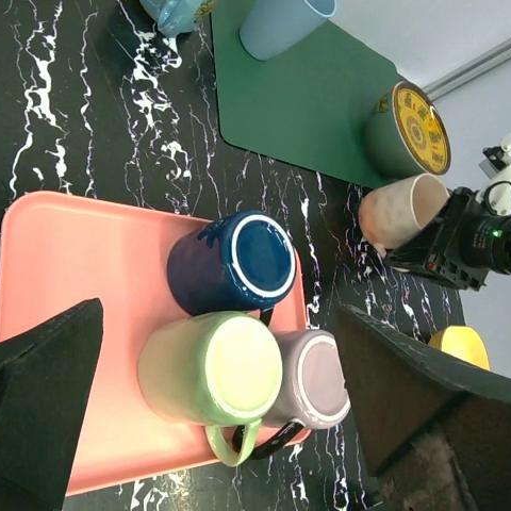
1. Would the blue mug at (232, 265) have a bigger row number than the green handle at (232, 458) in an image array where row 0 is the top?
no
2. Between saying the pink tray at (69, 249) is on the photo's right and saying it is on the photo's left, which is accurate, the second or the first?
the second
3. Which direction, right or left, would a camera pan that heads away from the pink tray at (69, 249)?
right
